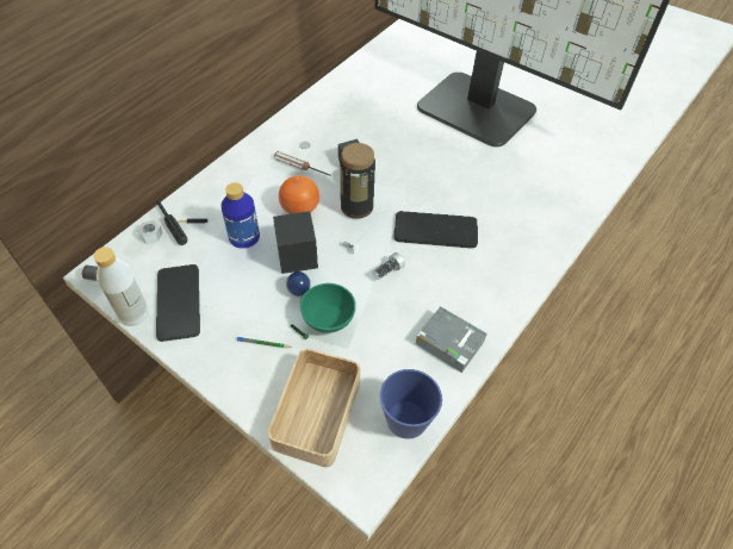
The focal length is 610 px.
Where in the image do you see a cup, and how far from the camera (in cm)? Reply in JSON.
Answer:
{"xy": [410, 401], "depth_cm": 95.1}

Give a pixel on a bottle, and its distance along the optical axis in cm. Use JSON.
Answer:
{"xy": [120, 288], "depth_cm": 93.9}

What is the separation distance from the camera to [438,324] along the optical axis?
1006 mm

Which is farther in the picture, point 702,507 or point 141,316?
point 702,507

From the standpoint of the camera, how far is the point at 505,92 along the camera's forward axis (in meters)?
1.393

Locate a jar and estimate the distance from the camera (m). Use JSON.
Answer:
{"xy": [356, 180], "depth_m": 1.085}

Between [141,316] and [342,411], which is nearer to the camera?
[342,411]

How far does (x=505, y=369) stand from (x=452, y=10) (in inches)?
43.55

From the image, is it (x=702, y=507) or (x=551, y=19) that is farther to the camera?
(x=702, y=507)

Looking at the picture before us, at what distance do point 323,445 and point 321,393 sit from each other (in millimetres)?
84

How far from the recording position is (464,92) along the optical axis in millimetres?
1392

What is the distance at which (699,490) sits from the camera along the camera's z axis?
68.34 inches

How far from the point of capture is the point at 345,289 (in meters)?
1.030

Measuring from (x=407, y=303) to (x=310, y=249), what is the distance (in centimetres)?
19.0

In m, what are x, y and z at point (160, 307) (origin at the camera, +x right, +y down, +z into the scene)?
(-0.356, 0.058, 1.034)

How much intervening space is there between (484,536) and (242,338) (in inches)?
39.38

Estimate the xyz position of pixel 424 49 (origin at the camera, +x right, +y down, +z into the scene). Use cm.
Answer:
(14.1, -54.8, 150.6)

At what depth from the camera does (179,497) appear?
166.9cm

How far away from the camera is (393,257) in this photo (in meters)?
1.085

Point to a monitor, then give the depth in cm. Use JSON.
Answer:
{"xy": [529, 32], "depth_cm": 116.7}

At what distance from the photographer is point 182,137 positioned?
1.474 meters
